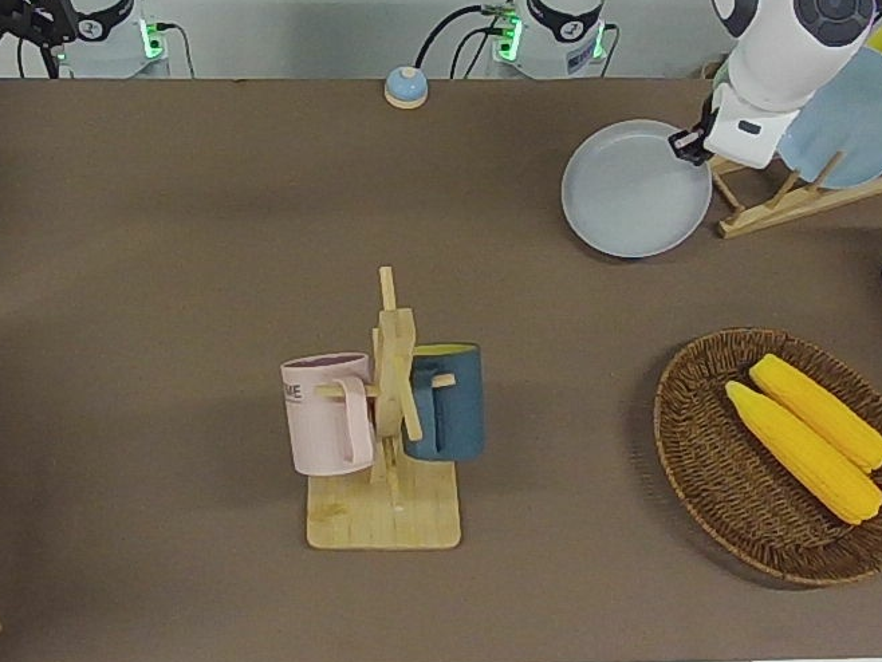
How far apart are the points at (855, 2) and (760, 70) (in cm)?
9.7
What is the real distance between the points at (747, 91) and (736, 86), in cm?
1.3
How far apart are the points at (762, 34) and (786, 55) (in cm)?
3.3
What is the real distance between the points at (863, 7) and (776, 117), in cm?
14.6
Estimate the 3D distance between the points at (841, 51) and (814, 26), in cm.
3.6
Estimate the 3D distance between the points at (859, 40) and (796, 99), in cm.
9.6
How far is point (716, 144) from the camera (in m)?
0.846
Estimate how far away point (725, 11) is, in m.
0.809
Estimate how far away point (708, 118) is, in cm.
91.7
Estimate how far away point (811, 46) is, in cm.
72.4
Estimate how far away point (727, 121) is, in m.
0.844
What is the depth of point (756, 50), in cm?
77.9
